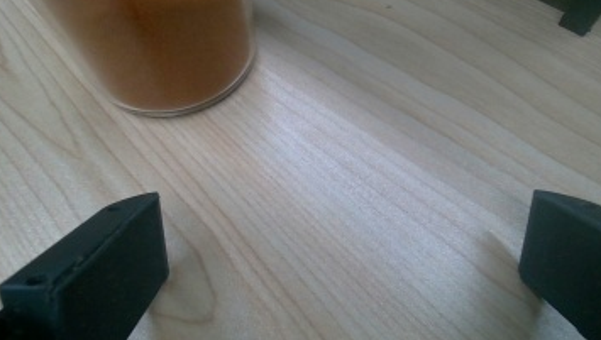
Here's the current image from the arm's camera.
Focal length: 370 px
From the camera's point of view, is point [192, 97] or point [493, 295] farther away?
[a] point [493, 295]
[b] point [192, 97]
[b]
How far is the black-capped jar at pixel [158, 43] from me, looking through this camera?
[a] 86 mm
[b] 710 mm
[c] 174 mm
[d] 351 mm
[a]
Relative to the camera, is point [163, 71] nearer than point [471, 51]?
[a] Yes
[b] No
[a]
Give me the range from the camera to point [508, 207].
[a] 57 mm
[b] 36 mm
[c] 91 mm
[c]
Quick check: how far is point [508, 207] from the black-capped jar at pixel [158, 43]?
[a] 14 mm
[b] 94 mm
[c] 27 mm
[d] 50 mm
[b]
